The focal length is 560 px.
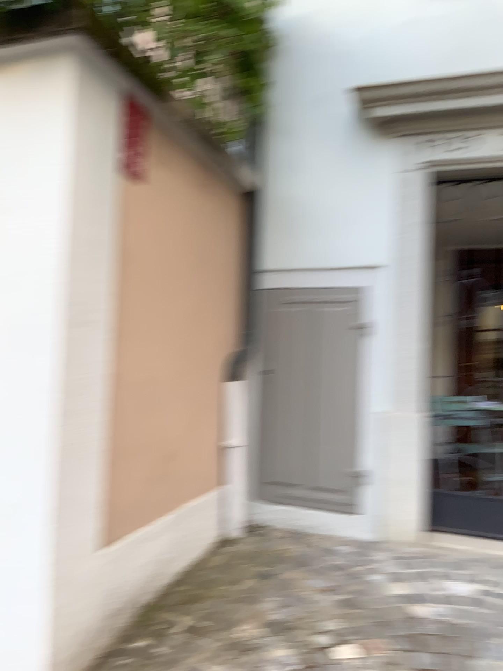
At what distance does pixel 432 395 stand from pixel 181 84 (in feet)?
6.43

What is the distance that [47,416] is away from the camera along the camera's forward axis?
180cm

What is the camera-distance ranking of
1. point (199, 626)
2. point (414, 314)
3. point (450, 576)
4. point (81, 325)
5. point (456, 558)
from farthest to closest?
point (414, 314)
point (456, 558)
point (450, 576)
point (199, 626)
point (81, 325)

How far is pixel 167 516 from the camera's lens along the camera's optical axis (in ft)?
7.59

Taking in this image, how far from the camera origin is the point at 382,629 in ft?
6.95

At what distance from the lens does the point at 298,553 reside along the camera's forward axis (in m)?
2.81

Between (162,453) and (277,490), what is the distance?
1.24 metres

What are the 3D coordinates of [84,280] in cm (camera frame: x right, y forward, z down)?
(-53, 179, -15)

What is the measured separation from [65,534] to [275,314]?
1.92 m

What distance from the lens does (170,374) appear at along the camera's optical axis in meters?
2.32

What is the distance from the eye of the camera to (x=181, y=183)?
2.37 metres

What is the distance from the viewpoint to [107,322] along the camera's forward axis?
1865mm

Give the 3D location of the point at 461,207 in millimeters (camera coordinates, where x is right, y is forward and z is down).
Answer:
(1476, 3924, -848)

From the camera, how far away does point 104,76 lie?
183cm

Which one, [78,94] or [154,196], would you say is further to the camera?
[154,196]

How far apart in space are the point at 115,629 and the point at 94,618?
160mm

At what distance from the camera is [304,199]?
3357 mm

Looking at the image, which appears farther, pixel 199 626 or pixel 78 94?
pixel 199 626

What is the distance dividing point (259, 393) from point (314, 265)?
2.70 ft

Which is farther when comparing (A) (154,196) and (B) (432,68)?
(B) (432,68)

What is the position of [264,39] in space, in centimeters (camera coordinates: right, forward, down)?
(8, 312, -161)

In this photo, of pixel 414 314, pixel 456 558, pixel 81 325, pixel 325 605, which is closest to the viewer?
pixel 81 325

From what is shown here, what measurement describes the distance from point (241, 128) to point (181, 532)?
1957mm
